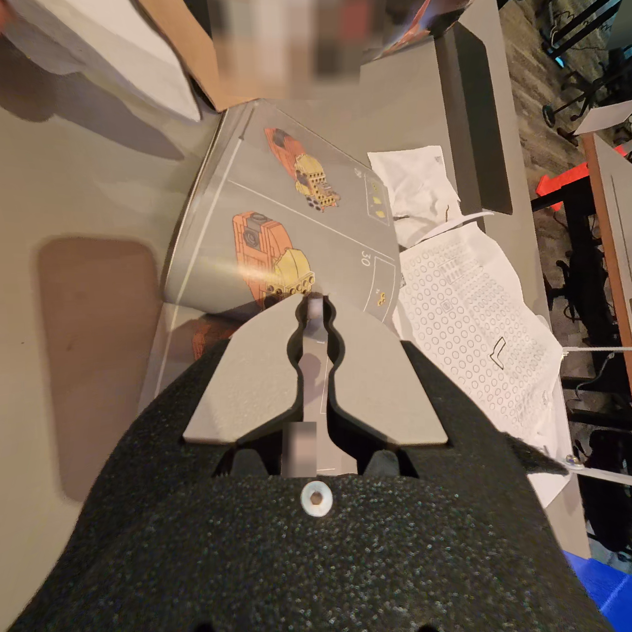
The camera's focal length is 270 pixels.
The surface at 467,407 and the surface at 243,253: which is further from the camera? -> The surface at 243,253.
distance from the surface at 467,407 to the surface at 243,253? Answer in centimetres. -> Approximately 11.3 centimeters.
The surface at 552,503 closer than the surface at 611,326? (Y/N) -> Y.
Determine whether the surface at 293,123 or the surface at 351,347 is closer to the camera. -> The surface at 351,347.
Please compute the straight-line distance between the surface at 611,326 and the surface at 293,123. Answer in centimetres. -> Approximately 163.2 centimeters.
What's the distance to the surface at 409,350 from the camera position? Answer in centimetres. -> Approximately 9.2 centimeters.
For the log: distance between the surface at 552,503 and the surface at 351,347? Answer in centimetres. -> Approximately 43.7 centimeters.
